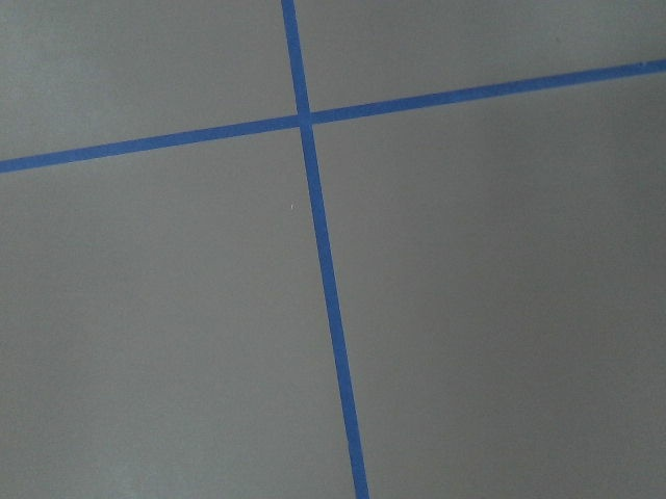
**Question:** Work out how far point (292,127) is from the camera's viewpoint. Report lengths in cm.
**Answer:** 37.9 cm

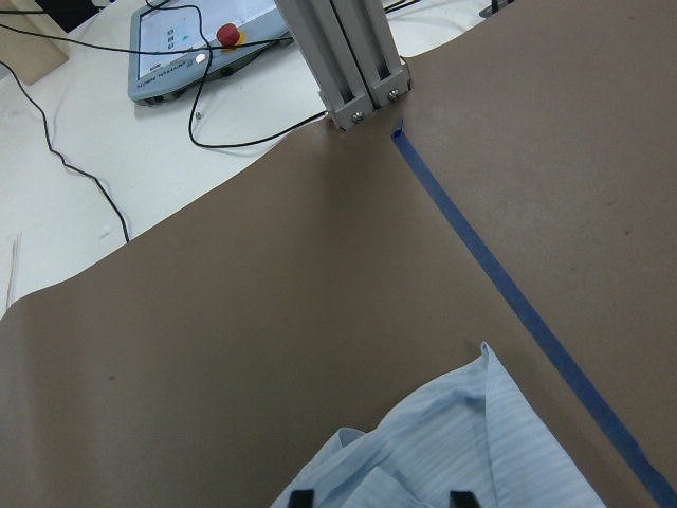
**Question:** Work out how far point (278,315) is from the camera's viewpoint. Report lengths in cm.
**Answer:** 34.0 cm

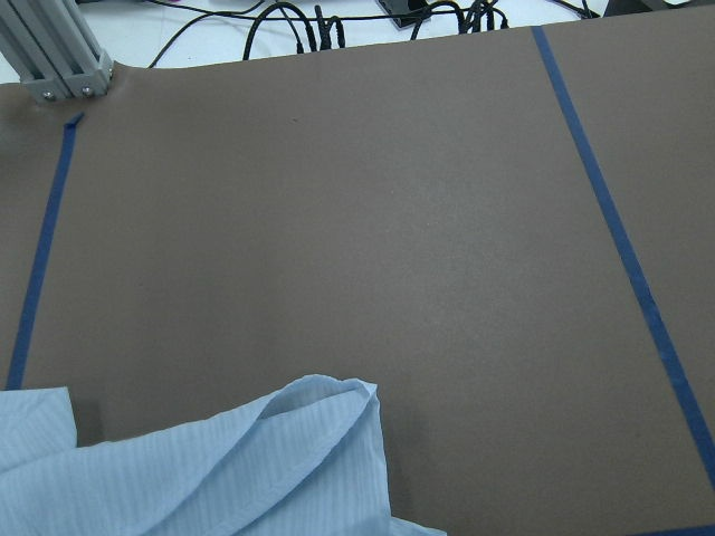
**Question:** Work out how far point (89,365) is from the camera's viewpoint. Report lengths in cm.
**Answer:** 32.4 cm

